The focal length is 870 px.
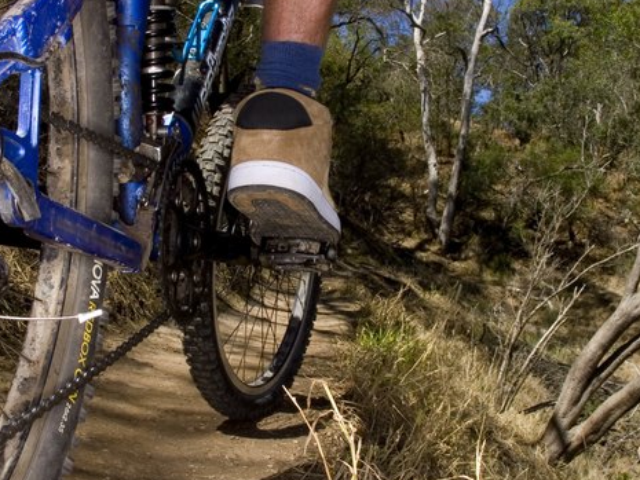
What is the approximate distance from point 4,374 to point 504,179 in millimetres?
28109

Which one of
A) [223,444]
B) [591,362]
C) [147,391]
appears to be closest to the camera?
[223,444]

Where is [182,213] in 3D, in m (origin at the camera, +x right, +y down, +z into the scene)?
(-0.32, -0.06, 2.02)

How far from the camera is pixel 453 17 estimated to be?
35212 millimetres

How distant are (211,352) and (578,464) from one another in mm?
5522

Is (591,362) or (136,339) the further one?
(591,362)

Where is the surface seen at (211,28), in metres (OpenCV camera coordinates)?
(-0.29, -0.56, 2.27)

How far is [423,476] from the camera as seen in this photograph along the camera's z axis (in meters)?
2.63

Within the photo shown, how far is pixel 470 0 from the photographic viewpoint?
3549 cm

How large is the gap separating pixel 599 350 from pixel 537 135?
27.7m

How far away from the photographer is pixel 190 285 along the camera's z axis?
2139 millimetres

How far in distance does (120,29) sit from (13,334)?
1.91 meters

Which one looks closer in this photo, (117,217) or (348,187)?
(117,217)

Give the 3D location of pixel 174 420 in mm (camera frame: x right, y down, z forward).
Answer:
(-495, 611, 2942)

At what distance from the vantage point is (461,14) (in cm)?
3558

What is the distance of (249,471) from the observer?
252cm

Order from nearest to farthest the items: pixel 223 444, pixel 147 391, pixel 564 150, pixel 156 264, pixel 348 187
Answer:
pixel 156 264 → pixel 223 444 → pixel 147 391 → pixel 348 187 → pixel 564 150

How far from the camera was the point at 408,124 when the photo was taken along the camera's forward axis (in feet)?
101

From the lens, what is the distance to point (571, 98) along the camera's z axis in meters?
30.8

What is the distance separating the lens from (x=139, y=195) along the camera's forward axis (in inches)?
69.0

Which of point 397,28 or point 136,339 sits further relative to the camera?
point 397,28

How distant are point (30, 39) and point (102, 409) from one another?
5.89 ft

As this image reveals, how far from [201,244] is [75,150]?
606mm
